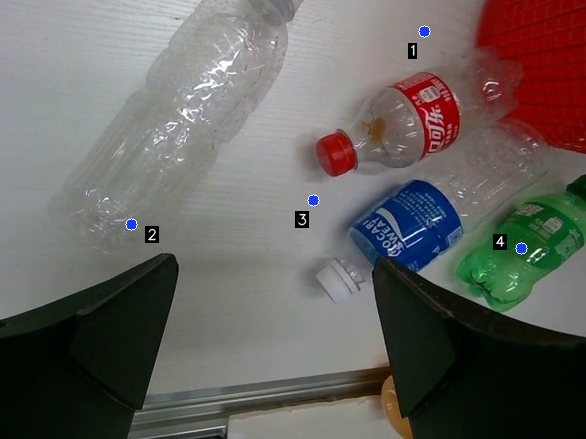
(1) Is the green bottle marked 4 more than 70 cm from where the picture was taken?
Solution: No
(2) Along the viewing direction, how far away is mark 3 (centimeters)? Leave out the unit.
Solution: 29.8
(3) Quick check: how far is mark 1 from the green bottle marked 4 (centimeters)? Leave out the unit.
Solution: 21.0
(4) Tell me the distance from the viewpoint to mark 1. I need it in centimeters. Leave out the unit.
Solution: 28.5
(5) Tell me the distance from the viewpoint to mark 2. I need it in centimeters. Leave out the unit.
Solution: 26.1
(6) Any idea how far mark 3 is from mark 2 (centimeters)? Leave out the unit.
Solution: 14.2
